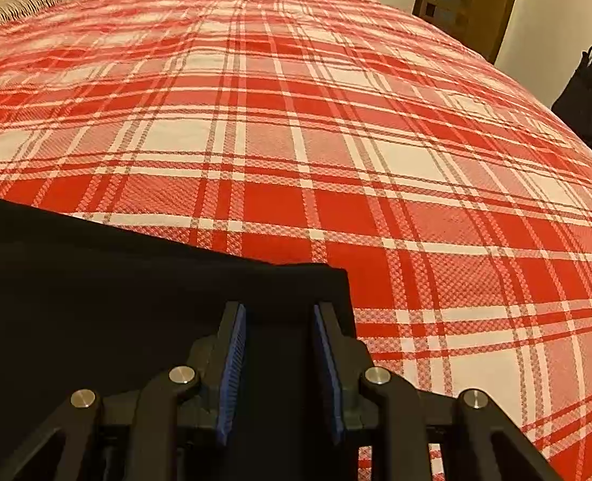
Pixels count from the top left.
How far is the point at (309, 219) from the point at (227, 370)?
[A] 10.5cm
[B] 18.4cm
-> [A]
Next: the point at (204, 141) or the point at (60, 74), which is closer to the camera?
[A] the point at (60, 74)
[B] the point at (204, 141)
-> [B]
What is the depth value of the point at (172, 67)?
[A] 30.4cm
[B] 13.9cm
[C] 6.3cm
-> [A]
